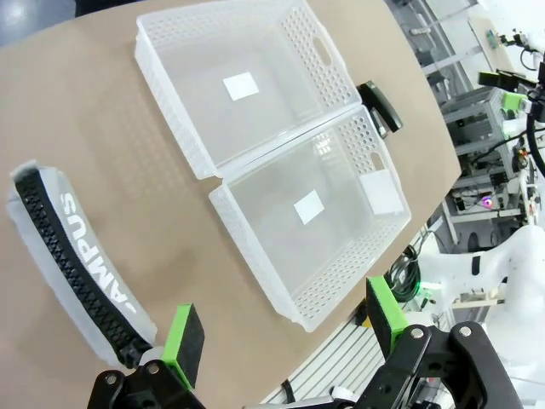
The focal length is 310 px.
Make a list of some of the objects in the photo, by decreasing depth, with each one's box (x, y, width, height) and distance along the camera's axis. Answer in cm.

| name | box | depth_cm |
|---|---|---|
| white plastic basket | [209, 107, 201, 224] | 47.0 |
| white plastic basket | [135, 0, 226, 179] | 42.0 |

